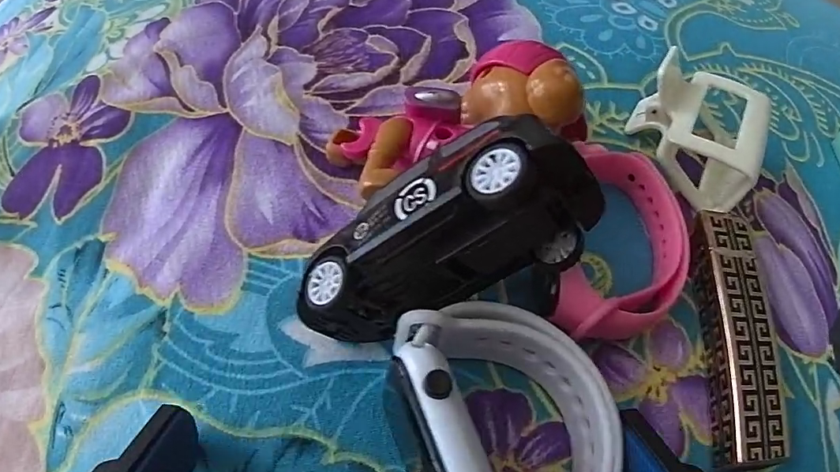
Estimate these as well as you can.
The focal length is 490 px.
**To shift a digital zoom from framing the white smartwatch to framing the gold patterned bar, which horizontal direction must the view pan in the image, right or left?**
Right

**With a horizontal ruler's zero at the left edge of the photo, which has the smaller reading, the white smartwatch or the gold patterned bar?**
The white smartwatch

